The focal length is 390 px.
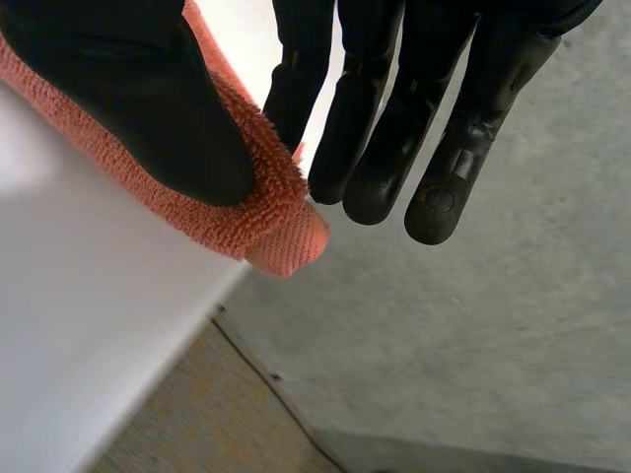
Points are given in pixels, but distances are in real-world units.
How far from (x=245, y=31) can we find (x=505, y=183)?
1.601 feet

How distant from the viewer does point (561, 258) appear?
654 millimetres

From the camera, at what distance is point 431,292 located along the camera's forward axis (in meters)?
0.78

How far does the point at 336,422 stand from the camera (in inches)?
44.60

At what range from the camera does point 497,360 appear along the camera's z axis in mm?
809

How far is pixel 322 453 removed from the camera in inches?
50.96

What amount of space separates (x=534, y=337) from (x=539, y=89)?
0.47 metres

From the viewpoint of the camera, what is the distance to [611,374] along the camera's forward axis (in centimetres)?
73.1

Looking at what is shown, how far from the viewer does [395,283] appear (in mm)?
801

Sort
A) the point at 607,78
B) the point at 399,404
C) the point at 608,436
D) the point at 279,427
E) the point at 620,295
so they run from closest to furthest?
the point at 607,78
the point at 620,295
the point at 608,436
the point at 399,404
the point at 279,427

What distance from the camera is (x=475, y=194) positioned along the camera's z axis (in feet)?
2.14

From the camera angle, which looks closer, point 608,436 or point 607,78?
point 607,78

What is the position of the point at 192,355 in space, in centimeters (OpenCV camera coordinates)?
(-29.9, 30.6, 97.2)

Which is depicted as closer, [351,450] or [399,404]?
[399,404]

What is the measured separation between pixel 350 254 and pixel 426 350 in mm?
286

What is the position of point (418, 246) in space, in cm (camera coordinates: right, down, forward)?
(20.2, 2.6, 74.0)

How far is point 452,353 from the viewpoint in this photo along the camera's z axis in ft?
2.76

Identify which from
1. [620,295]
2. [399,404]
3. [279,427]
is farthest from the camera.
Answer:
[279,427]

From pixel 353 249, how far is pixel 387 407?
48.8 cm

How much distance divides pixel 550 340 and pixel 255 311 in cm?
66.5

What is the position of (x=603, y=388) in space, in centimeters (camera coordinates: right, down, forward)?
(57.0, 30.4, 75.2)

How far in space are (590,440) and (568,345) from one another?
27.7 centimetres

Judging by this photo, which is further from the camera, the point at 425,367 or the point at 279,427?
the point at 279,427
